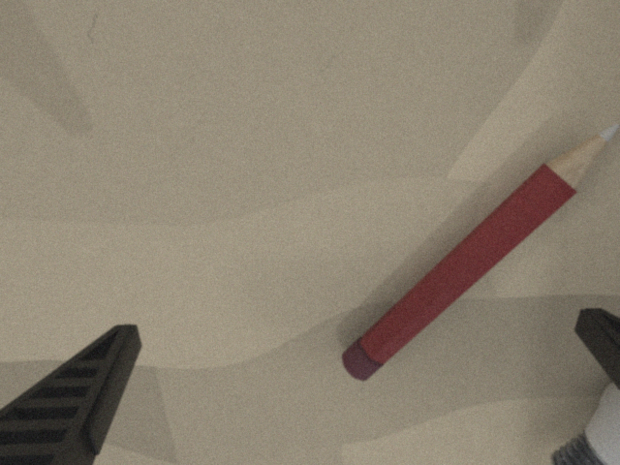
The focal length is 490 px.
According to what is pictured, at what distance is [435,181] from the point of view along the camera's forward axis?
110 mm

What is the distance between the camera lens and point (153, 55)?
0.086 meters

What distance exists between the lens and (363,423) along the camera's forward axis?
6.38 inches

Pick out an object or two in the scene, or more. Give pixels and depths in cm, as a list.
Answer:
- pencil [475, 256]: 11.4 cm

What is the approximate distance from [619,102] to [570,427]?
5.20 inches

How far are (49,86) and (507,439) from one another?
0.605 feet

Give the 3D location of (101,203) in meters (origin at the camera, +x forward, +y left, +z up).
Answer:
(0.101, 0.043, 0.006)

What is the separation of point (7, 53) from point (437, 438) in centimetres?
16.9

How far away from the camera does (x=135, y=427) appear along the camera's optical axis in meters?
0.146

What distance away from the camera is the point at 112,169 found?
0.097 metres

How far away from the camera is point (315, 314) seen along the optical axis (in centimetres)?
12.9

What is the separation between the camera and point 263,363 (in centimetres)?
13.7

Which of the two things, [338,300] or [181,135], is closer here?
[181,135]

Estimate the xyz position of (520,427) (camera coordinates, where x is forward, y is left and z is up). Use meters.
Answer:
(0.178, -0.077, -0.071)

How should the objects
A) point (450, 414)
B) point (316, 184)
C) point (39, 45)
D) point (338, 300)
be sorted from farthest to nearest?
1. point (450, 414)
2. point (338, 300)
3. point (316, 184)
4. point (39, 45)

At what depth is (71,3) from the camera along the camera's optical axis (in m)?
0.079

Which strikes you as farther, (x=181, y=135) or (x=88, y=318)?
(x=88, y=318)

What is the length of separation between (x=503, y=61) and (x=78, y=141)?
84 mm
